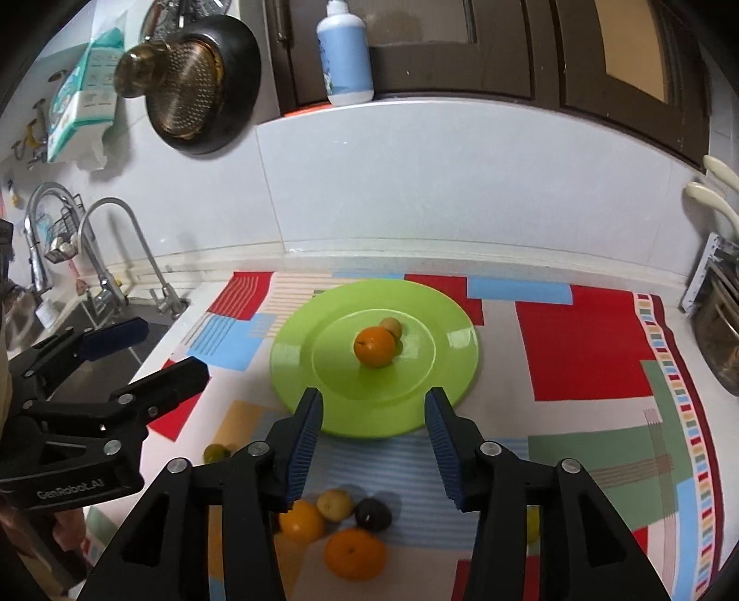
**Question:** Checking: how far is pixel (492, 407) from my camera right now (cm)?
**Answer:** approximately 24.1 cm

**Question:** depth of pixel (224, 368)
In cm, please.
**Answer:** approximately 31.0 cm

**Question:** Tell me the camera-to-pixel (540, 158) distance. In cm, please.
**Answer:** approximately 25.7 cm

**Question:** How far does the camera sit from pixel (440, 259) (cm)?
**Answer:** approximately 36.7 cm

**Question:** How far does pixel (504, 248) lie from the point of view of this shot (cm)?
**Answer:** approximately 34.9 cm

